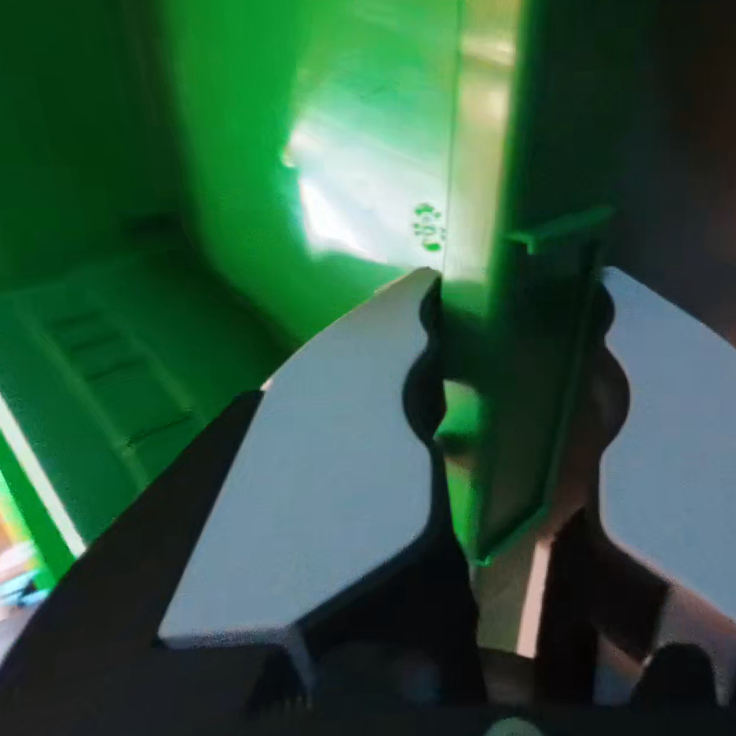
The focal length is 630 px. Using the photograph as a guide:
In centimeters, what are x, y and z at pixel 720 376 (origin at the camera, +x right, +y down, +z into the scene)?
(5.3, 0.1, 8.5)

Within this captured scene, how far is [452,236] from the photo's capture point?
0.349 ft

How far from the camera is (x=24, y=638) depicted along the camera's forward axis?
7.4cm

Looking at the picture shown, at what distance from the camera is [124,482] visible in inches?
9.88

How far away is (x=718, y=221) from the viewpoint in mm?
110

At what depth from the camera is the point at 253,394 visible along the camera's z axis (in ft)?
0.332

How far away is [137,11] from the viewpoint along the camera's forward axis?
29.3 centimetres

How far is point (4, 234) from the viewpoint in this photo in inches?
12.75

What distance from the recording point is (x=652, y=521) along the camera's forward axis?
68 millimetres

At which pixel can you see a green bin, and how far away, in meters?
(272,27), 0.211 meters
